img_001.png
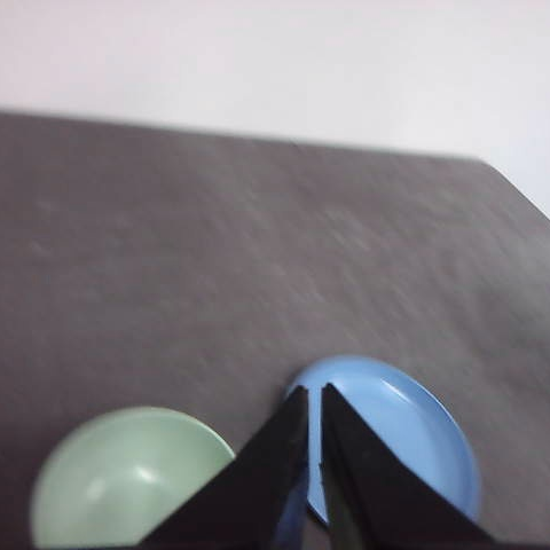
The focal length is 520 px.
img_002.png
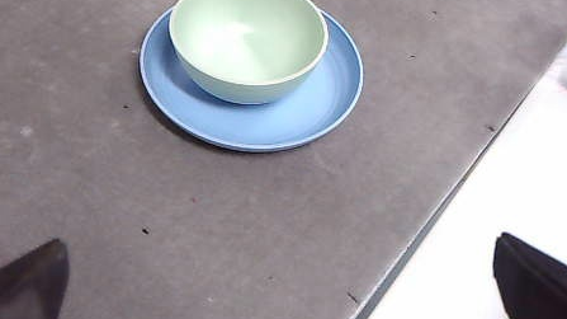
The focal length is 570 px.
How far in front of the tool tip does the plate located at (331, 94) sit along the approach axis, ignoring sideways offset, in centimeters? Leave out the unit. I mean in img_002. 39.4
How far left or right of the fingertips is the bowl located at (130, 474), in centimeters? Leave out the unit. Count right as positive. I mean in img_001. -14.5
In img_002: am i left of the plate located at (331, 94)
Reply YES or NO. YES.
